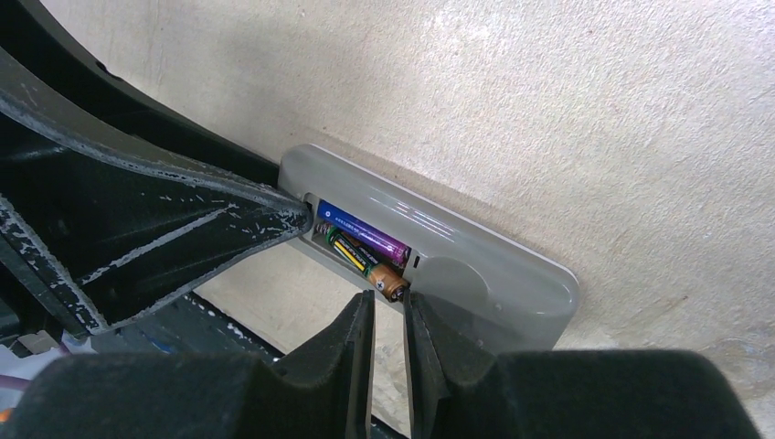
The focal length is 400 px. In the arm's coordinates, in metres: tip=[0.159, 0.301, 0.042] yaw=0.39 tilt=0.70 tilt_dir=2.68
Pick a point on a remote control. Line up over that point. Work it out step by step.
Remote control: at (493, 274)
Going straight down, the gripper lands at: (392, 293)
Offset right in the picture ≈ 0.035 m
Offset up in the picture ≈ 0.012 m
Picture right, in the arm's axes = (cos(yaw), sin(yaw)) = (cos(0.39), sin(0.39)) = (0.925, 0.380)
Picture up, in the arm's axes = (-sin(yaw), cos(yaw)) = (-0.380, 0.925)
Move = offset right · picture right + offset up · picture up = 0.035 · (0.925, 0.380) + 0.012 · (-0.380, 0.925) = (0.028, 0.024) m
Goal = tip + move = (0.159, 0.301) + (0.028, 0.024) = (0.187, 0.325) m
Length of the move = √(0.028² + 0.024²) = 0.037 m
Lined up before moving (within 0.02 m)? 0.037 ≥ 0.02, so no
